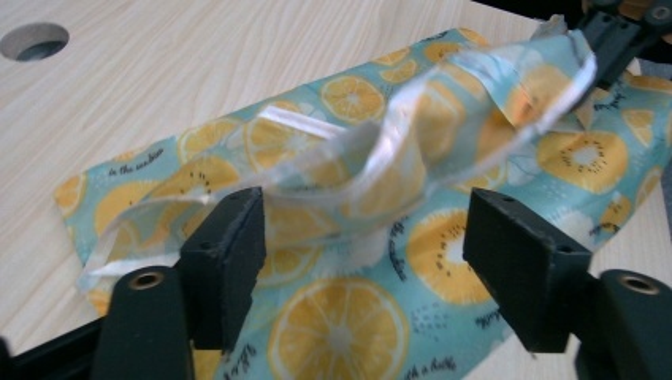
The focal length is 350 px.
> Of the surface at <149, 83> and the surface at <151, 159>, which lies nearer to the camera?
the surface at <151, 159>
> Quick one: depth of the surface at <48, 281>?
roughly 18.7 centimeters
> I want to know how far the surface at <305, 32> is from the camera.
roughly 32.0 centimeters
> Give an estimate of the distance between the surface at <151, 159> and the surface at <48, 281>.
roughly 8.8 centimeters
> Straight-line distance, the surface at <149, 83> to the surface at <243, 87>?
roughly 7.3 centimeters
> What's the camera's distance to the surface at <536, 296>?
roughly 7.2 centimeters
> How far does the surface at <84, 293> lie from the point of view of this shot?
roughly 18.0 centimeters
